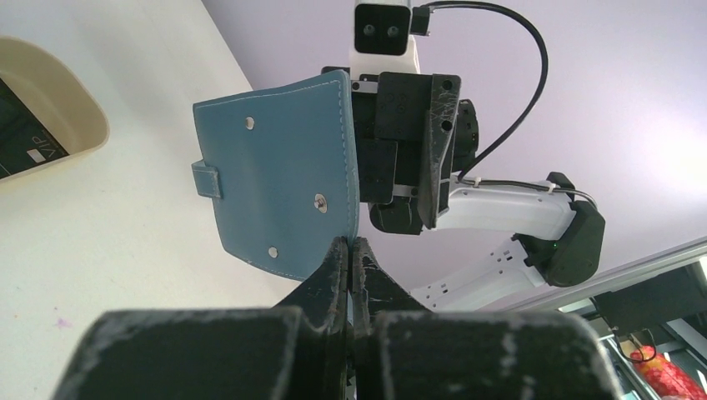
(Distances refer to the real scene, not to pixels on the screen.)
The spot at pixel <50, 298> lies at a distance from the spot at pixel <444, 287> of about 18.0 inches.
The range offset of the spot at pixel <569, 51> beyond the spot at pixel <181, 279> is 12.3 inches.
Judging by eye, the spot at pixel <179, 59> is 22.2 inches from the camera.
